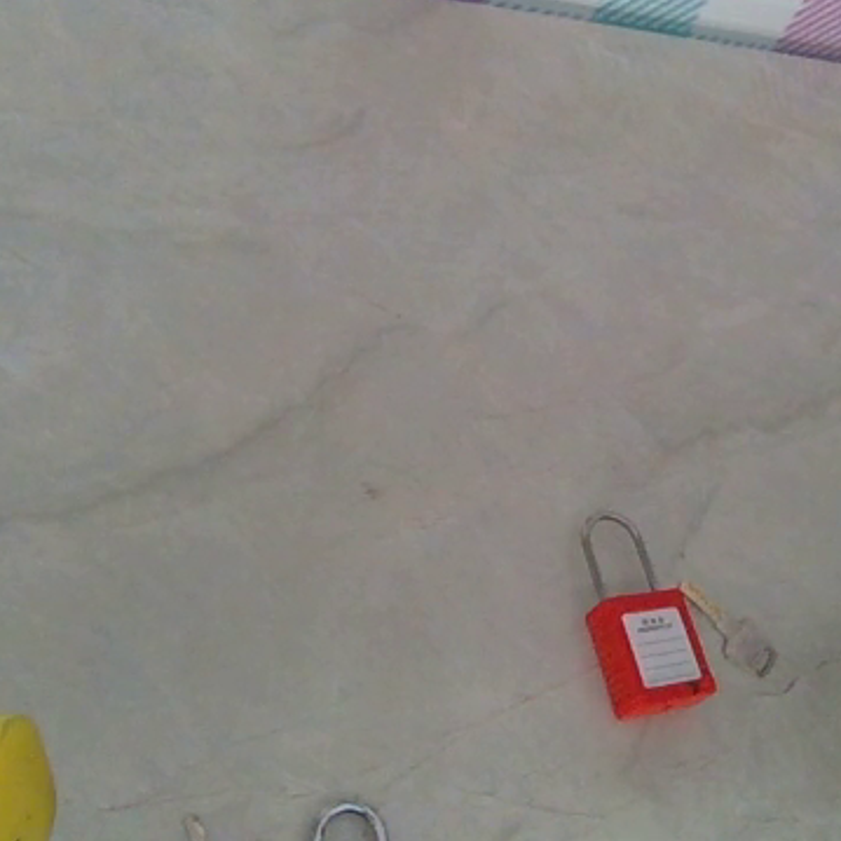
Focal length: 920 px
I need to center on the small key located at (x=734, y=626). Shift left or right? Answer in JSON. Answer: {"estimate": "right"}
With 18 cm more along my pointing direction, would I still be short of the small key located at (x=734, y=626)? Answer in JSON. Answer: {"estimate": true}
